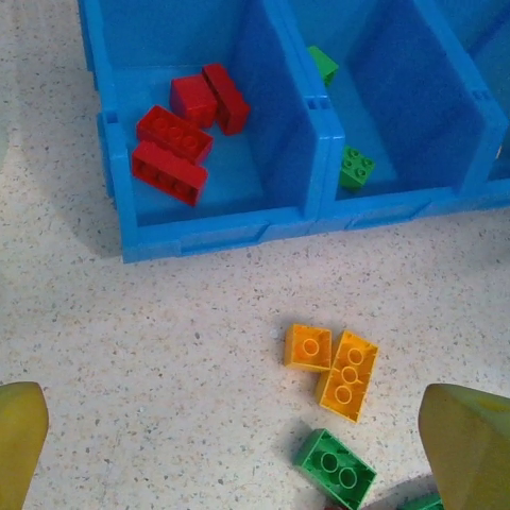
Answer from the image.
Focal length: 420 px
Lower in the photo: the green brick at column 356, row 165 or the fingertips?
The fingertips.
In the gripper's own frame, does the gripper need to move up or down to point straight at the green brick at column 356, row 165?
Down.
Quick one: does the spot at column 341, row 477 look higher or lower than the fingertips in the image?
Lower.
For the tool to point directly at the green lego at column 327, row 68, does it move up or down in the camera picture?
Up.
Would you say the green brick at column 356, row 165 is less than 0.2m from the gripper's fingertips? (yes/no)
No.
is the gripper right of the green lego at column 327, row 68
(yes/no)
No.
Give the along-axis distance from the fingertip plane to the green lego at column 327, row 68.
0.408m.
